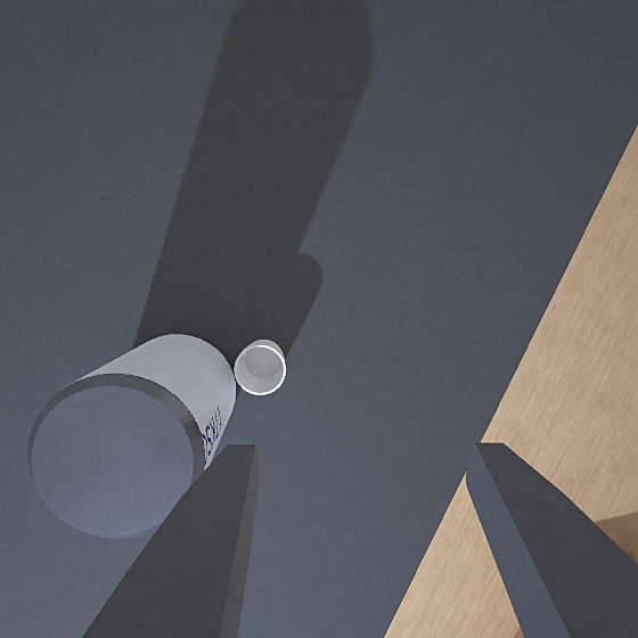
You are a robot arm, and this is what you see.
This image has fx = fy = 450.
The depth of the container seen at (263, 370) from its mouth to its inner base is 2.7cm.
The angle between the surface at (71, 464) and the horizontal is 0 degrees.
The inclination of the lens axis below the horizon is 82 degrees.
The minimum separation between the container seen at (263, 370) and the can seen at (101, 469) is 0.6cm.
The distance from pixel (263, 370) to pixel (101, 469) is 12.3cm.
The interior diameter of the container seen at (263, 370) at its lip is 2.8cm.
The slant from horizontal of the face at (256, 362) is 0 degrees.
